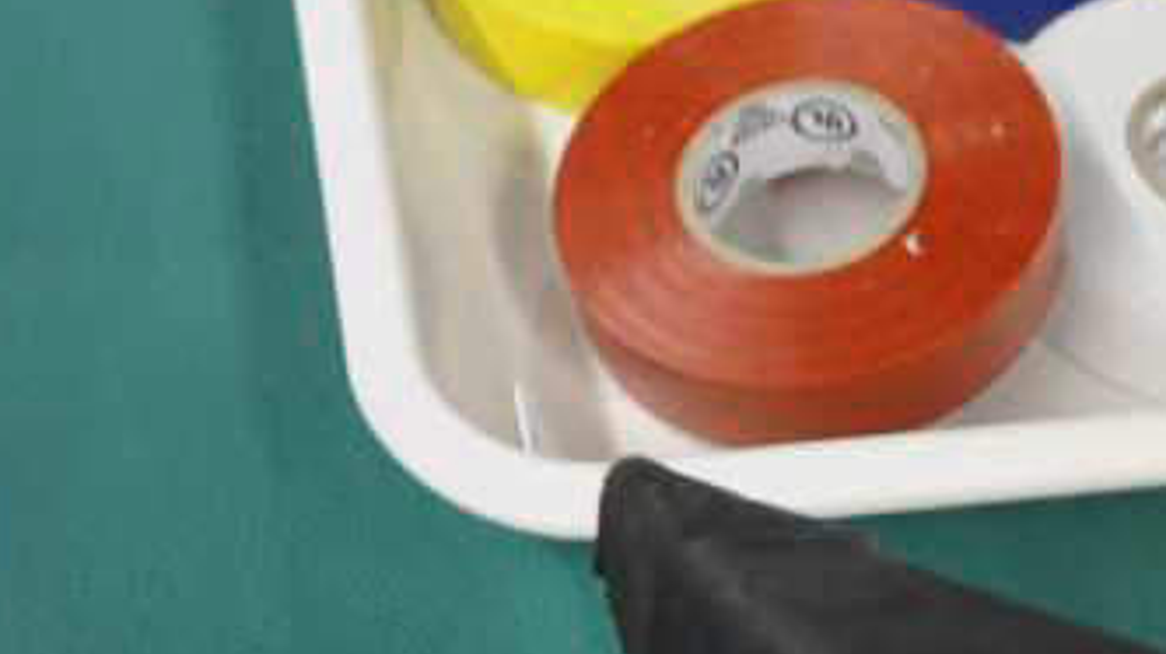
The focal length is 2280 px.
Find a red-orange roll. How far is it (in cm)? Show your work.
Location: (740, 347)
Edges: (556, 239), (1059, 194)
Size in the image = √((1059 - 556)² + (239 - 194)²) = 505 px
Actual size ≈ 7.2 cm
Distance from the camera = focal length × actual size / size in the image = 2280 × 7.2 / 505 = 32.5 cm
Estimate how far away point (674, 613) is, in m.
0.14
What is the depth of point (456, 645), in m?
0.32
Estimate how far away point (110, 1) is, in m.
0.40
